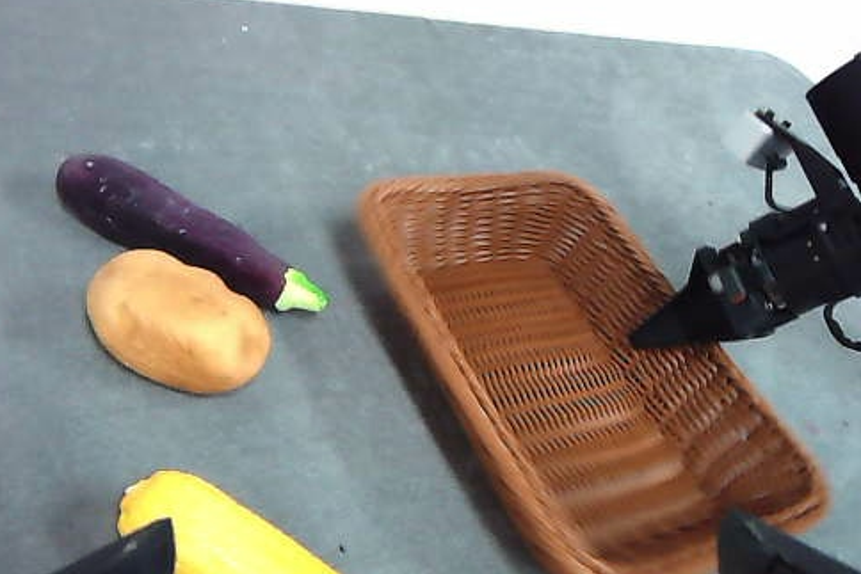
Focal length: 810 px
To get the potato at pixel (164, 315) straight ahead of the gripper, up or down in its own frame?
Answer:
down
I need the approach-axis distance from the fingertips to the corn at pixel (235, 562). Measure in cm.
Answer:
~18.1 centimeters
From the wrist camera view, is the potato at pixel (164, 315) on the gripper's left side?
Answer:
yep
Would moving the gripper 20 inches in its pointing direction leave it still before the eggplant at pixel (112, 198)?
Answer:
nope
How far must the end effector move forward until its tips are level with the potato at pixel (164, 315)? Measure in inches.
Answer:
~10.6 inches
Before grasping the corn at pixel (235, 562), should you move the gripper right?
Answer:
nope
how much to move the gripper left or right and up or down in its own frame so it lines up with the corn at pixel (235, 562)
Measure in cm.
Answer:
9.1 centimeters left; 12.3 centimeters down
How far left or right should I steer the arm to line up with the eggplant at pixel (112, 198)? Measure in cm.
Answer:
19.4 centimeters left
